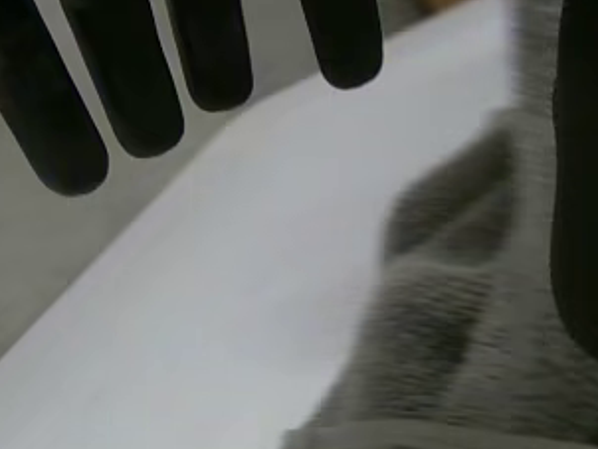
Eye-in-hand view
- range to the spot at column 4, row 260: 72.5 centimeters.
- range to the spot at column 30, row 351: 65.4 centimeters.
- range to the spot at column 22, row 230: 74.6 centimeters.
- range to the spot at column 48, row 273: 75.5 centimeters.
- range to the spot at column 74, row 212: 79.2 centimeters.
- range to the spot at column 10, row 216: 74.1 centimeters.
